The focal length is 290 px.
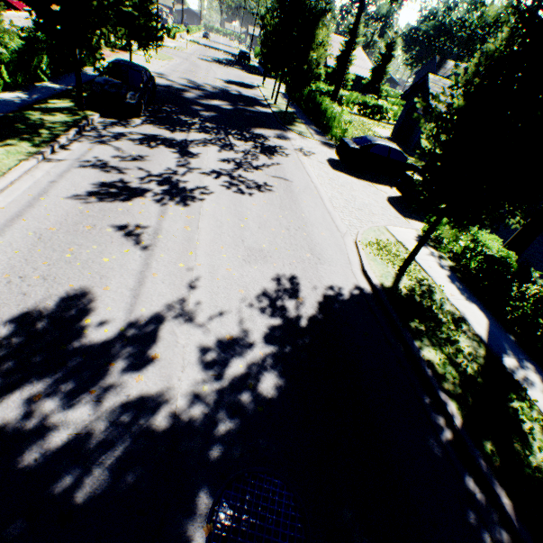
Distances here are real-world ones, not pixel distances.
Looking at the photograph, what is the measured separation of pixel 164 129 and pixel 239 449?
42.3ft

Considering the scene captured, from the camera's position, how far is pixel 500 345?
264 inches

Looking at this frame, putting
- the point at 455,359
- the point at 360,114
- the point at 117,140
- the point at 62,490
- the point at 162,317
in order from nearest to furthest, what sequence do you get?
the point at 62,490 → the point at 162,317 → the point at 455,359 → the point at 117,140 → the point at 360,114

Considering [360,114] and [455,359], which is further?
[360,114]

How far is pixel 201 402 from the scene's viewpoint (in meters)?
4.01

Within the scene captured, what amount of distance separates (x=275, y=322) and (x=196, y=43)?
70716 mm

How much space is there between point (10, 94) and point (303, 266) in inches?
511

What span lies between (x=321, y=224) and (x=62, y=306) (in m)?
7.12

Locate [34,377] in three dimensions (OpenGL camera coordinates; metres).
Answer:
(-3.05, -1.36, -3.67)

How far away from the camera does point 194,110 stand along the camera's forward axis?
640 inches

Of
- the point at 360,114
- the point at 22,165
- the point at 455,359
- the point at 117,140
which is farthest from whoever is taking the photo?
the point at 360,114

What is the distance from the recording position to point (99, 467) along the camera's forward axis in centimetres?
317

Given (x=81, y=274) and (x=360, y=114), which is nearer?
(x=81, y=274)

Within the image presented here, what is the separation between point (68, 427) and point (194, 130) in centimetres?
1323

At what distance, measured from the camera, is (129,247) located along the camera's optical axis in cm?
605

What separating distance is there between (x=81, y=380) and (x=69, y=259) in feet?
8.49

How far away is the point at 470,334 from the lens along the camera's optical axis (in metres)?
6.71

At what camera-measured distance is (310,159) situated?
14.5 meters

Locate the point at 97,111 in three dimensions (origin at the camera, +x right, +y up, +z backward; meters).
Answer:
(-7.17, 6.62, -11.67)

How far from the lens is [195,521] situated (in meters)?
3.06

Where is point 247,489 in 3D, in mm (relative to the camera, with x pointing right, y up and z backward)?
(-288, -2546, -3400)

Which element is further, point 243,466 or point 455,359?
point 455,359

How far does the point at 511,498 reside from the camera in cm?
407
